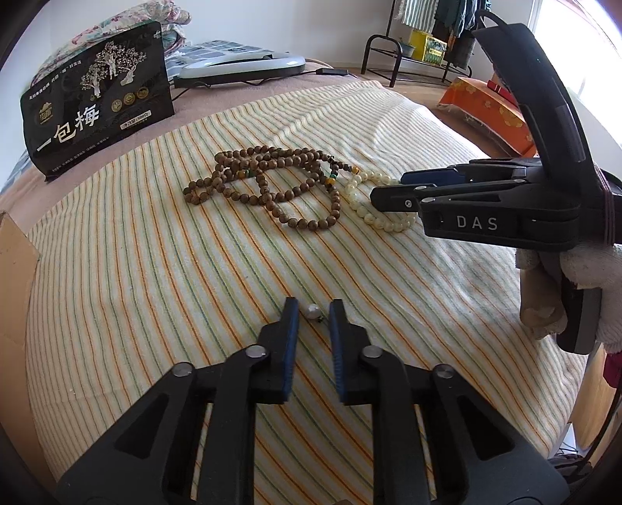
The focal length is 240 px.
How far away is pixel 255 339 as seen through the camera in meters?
0.113

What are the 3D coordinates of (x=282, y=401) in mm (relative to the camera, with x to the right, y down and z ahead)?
(-10, 50, 64)

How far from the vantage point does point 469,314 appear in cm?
13.1

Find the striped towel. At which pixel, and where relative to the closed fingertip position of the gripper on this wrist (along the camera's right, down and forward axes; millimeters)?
(156, 272), offset (-96, -18, -6)

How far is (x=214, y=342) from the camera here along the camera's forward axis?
0.356 ft

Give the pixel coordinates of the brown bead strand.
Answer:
[272,187]

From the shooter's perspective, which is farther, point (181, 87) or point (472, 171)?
point (181, 87)

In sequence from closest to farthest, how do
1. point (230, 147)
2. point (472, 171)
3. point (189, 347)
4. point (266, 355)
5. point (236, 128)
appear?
1. point (266, 355)
2. point (189, 347)
3. point (472, 171)
4. point (230, 147)
5. point (236, 128)

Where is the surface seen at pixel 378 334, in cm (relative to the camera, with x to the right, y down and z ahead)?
(3.6, 4.9, 12.1)

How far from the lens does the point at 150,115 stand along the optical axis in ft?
0.758

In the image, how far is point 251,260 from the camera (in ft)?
0.452

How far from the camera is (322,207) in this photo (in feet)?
0.547

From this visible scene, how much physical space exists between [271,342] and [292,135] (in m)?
0.196

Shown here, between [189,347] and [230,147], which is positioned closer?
[189,347]

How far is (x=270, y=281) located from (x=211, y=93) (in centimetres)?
33.3

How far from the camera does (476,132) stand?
1.169 meters

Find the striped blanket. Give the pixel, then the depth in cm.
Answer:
(156, 253), 13.2 cm

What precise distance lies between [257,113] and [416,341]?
0.887 feet

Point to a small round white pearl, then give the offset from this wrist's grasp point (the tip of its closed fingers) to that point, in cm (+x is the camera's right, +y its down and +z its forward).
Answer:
(313, 312), offset (0.1, 0.0, -1.0)

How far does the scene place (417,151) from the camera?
0.232 meters

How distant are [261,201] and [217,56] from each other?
0.798m
